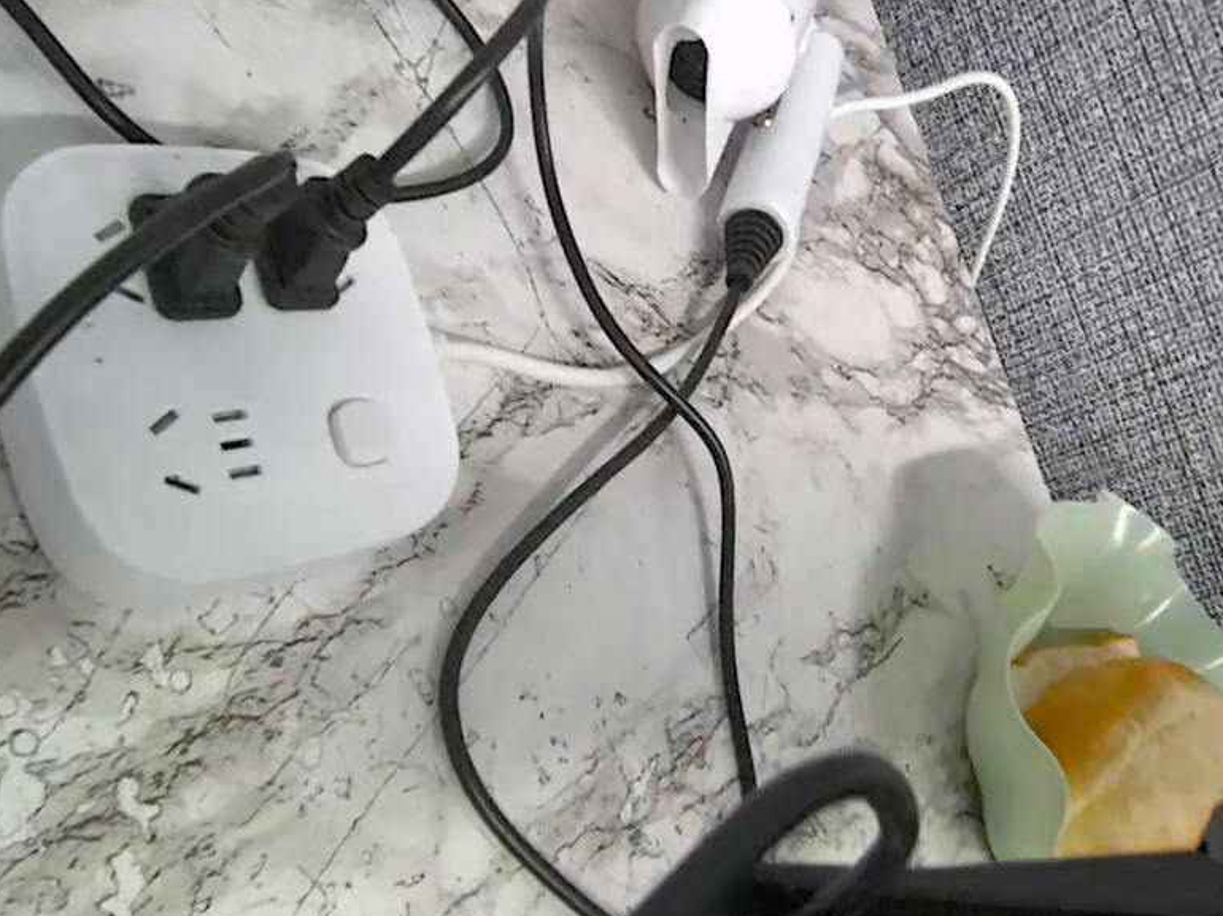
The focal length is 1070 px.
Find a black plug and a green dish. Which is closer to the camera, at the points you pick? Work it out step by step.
Black plug: at (318, 232), depth: about 24.0 cm
Green dish: at (1101, 583), depth: about 50.1 cm
Comparison: 24.0 < 50.1
Closer to the camera: black plug
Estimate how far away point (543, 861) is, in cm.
29.0
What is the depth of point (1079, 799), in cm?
40.7
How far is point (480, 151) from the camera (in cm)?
35.4
